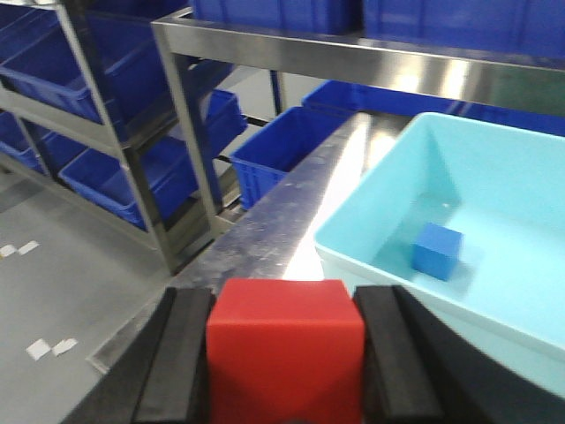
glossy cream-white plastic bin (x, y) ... not in this picture
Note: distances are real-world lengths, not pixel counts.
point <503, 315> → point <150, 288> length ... 126.7cm
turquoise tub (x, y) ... <397, 195>
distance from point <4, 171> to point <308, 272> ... 227.5cm
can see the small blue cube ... yes
